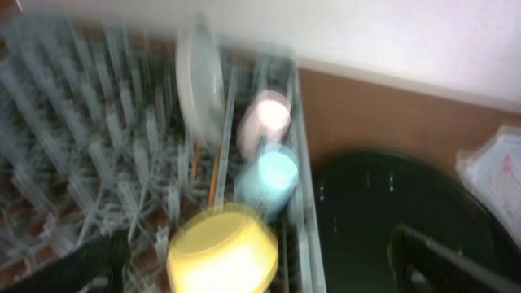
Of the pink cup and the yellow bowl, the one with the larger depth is the pink cup.
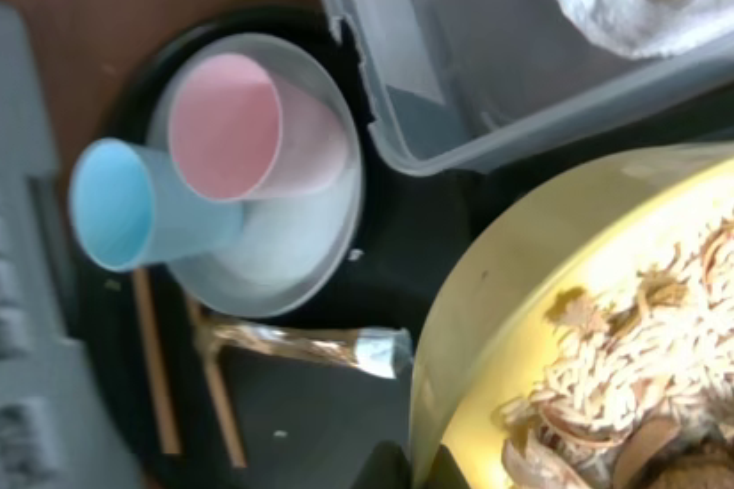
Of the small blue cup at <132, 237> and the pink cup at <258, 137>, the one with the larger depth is the small blue cup.
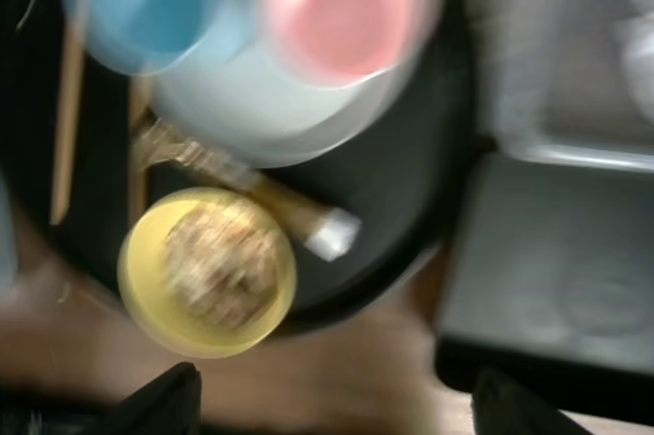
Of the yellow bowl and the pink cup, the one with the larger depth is the yellow bowl.
